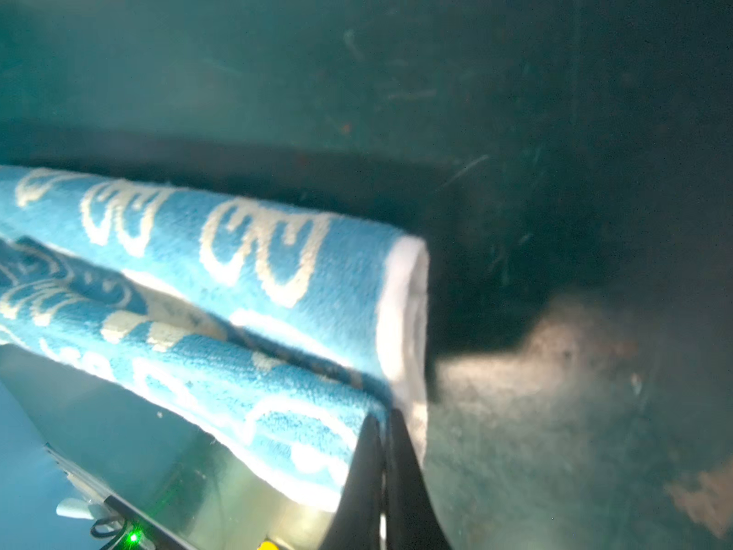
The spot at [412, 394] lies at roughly 9.2 cm from the camera.
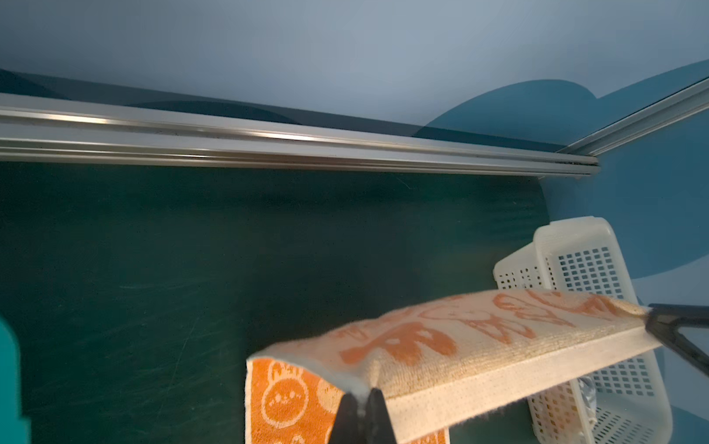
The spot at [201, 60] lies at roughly 23.7 cm from the camera.
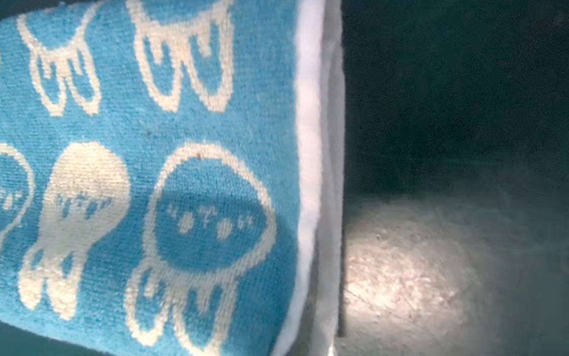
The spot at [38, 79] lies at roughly 12.1 cm from the camera.
